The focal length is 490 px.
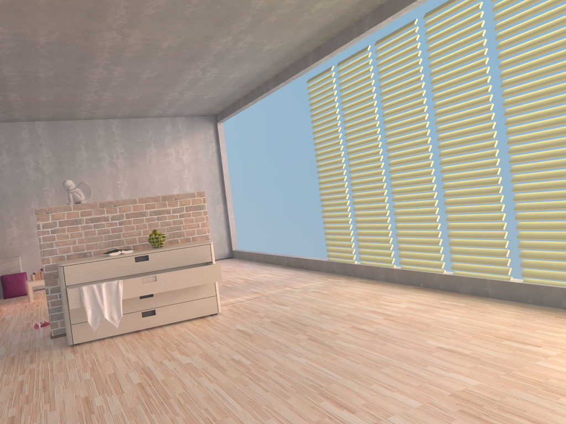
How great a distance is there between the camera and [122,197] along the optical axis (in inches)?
304

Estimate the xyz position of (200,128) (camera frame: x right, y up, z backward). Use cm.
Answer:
(-140, 142, -831)

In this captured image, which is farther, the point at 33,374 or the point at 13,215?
the point at 13,215

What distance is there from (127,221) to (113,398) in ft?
6.62

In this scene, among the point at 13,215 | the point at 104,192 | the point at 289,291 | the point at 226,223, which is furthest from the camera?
the point at 226,223

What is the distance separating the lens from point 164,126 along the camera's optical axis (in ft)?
26.4

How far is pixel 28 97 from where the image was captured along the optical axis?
5.88 meters

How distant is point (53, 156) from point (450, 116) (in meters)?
5.89

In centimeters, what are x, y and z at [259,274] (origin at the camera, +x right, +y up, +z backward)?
(-29, -78, -612)

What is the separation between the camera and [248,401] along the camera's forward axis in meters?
2.22

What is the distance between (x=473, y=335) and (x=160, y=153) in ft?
20.6

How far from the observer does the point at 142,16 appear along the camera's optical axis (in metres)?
3.90

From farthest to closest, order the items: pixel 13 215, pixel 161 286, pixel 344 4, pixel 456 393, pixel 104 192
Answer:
pixel 104 192, pixel 13 215, pixel 344 4, pixel 161 286, pixel 456 393

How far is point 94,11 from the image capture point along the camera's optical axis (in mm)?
3703

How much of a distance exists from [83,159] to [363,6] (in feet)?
16.6

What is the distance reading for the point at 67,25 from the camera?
12.8 feet

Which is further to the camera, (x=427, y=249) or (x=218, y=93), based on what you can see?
(x=218, y=93)

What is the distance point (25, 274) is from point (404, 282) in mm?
5338

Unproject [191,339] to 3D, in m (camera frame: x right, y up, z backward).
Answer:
(-0.64, -0.89, -3.41)

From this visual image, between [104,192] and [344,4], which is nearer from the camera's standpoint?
[344,4]

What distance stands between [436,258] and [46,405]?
2994 mm

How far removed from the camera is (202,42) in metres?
4.67

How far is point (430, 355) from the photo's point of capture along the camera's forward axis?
252 centimetres
